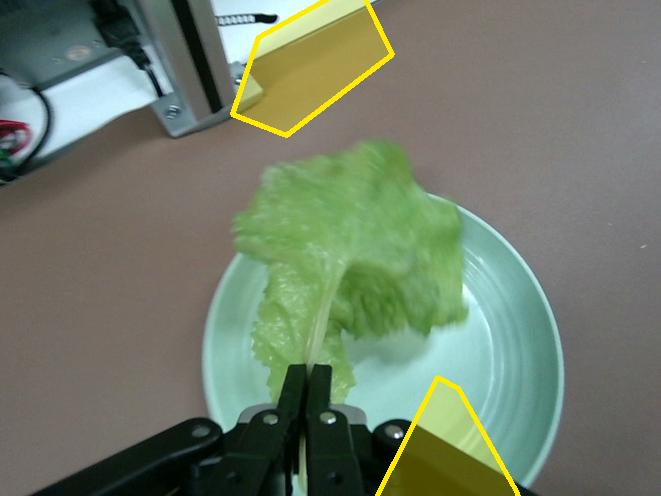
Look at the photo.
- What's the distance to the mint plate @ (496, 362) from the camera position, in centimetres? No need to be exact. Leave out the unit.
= 23
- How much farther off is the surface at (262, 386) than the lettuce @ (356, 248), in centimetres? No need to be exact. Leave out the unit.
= 3
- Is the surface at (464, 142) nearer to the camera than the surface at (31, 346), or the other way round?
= surface at (31, 346)
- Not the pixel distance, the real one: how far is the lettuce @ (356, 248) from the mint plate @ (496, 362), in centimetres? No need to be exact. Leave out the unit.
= 11
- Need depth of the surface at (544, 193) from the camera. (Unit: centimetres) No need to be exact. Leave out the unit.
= 29
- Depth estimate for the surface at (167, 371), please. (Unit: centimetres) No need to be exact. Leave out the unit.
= 24
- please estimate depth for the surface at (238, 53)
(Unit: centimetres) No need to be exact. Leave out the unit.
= 34
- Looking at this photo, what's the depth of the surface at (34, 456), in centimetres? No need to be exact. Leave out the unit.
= 22
